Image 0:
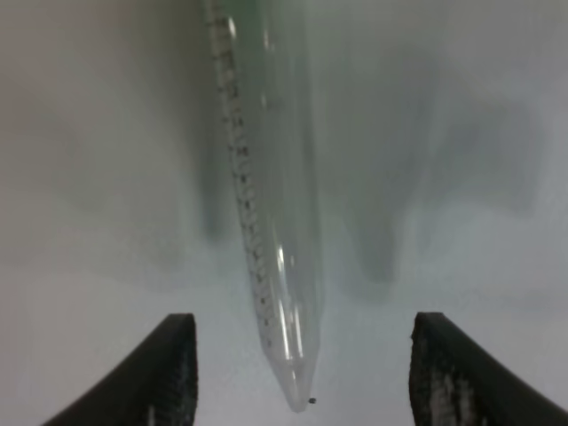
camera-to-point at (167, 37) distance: 13 cm
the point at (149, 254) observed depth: 16 cm
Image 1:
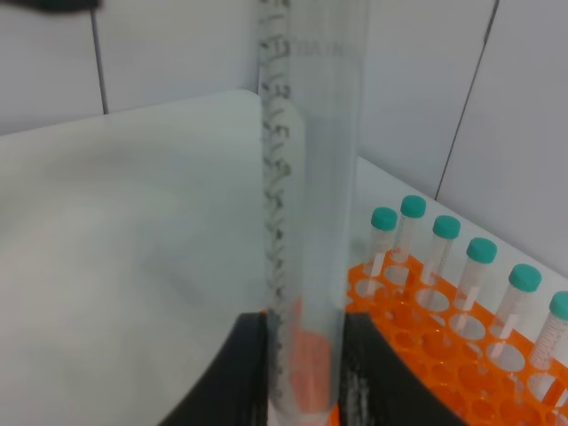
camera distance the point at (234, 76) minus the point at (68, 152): 22 cm
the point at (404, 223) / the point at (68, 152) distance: 46 cm
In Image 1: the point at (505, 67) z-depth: 59 cm
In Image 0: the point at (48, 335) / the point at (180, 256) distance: 5 cm
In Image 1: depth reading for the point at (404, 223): 48 cm
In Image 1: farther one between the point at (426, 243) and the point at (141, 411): The point at (426, 243)
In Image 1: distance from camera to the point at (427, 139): 70 cm
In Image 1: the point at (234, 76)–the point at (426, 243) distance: 48 cm
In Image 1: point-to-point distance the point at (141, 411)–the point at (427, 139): 49 cm
